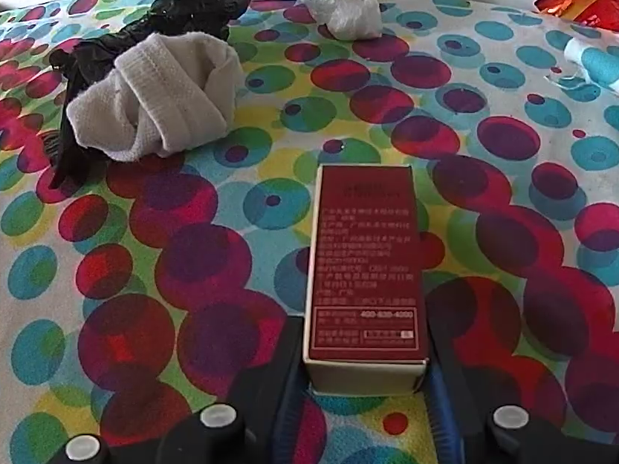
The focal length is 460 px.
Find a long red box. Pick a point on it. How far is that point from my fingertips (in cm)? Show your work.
Where the fingertips would meet: pixel (366, 334), depth ≈ 12.9 cm
Long red box: pixel (363, 275), depth ≈ 11.3 cm
Forward = object depth − fingertip depth = 11.3 − 12.9 = -1.6 cm
Right of the fingertips ≈ -0.1 cm
Down from the fingertips ≈ -2.0 cm
Straight-line distance = √(forward² + right² + down²) = √((-1.6)² + (-0.1)² + (-2.0)²) = 2.6 cm
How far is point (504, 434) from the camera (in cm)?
7.2
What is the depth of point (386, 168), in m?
0.137
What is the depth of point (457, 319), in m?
0.135
